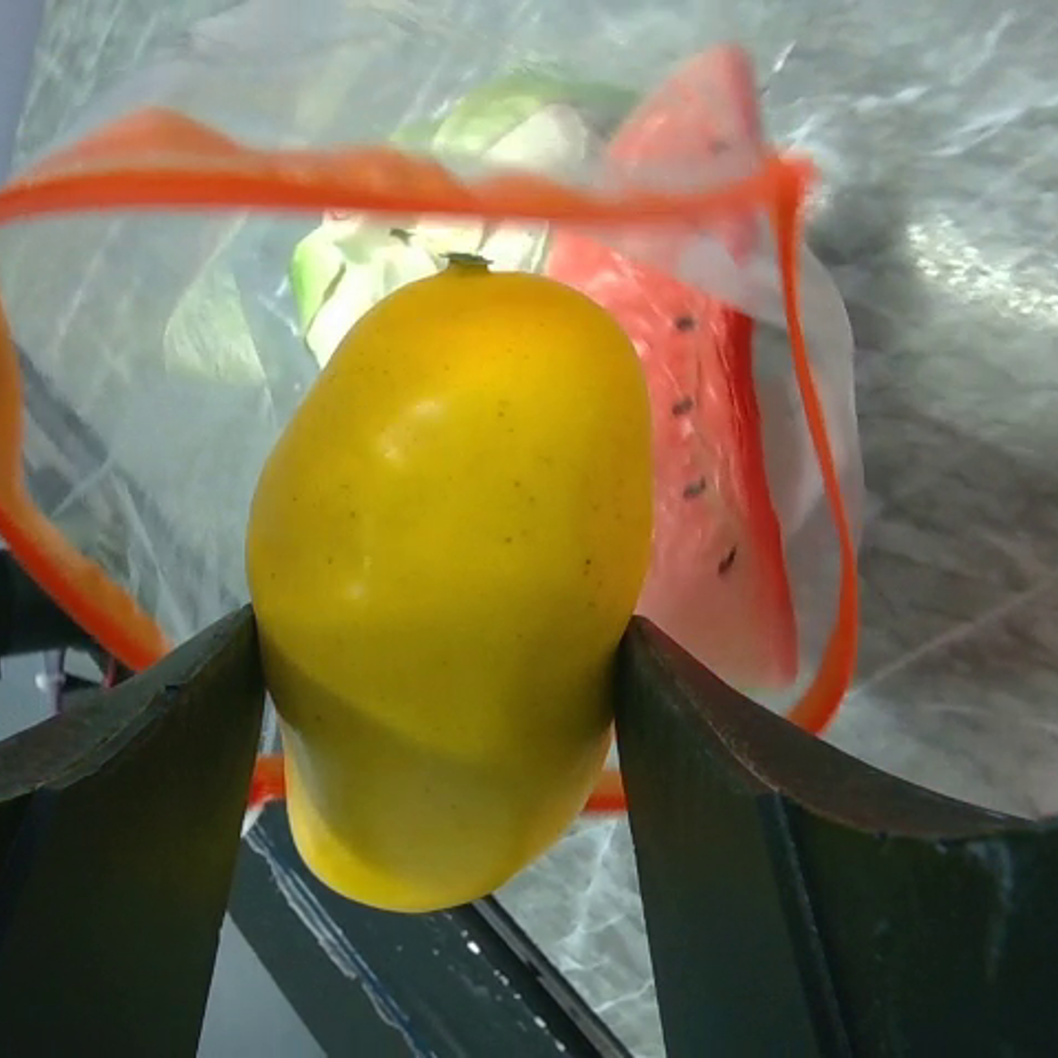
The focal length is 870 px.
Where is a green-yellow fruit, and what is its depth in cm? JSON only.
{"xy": [448, 534], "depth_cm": 10.9}
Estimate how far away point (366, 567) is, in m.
0.112
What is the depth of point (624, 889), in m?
0.309
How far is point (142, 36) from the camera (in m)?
0.484
